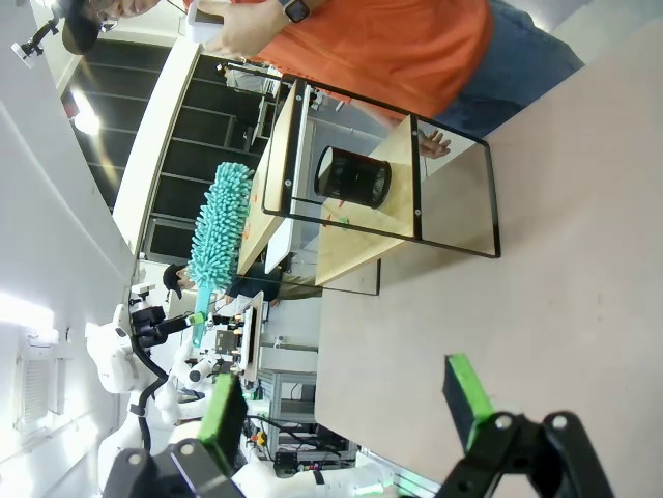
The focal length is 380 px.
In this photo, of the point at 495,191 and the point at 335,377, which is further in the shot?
the point at 335,377

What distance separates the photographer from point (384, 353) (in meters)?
0.81

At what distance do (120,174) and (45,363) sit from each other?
3.51 metres

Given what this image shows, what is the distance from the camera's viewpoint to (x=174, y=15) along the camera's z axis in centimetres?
471.2

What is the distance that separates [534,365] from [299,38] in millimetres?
648

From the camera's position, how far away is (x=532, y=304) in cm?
45.2

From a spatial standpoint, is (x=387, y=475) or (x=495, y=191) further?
(x=387, y=475)

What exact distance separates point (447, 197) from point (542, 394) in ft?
1.33

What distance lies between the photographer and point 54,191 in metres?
2.32

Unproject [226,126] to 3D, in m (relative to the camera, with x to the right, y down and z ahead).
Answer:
(-1.809, -2.235, 5.934)

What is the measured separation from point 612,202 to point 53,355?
366.8 centimetres

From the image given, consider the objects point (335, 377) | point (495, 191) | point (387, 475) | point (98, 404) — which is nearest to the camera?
point (495, 191)

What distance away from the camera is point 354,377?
0.94 m

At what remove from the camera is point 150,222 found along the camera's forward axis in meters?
5.37

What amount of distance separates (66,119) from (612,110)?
10.411 ft

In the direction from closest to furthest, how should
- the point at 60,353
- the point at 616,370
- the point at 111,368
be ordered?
the point at 616,370 < the point at 111,368 < the point at 60,353

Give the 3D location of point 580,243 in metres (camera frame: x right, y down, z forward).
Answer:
(0.308, -0.017, 0.390)

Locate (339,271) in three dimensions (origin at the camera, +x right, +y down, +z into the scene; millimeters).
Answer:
(14, 27, 707)

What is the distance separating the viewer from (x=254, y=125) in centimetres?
614.7

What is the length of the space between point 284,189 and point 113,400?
18.078 ft

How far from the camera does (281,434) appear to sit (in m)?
2.44

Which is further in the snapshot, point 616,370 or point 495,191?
point 495,191

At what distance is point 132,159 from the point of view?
16.726ft
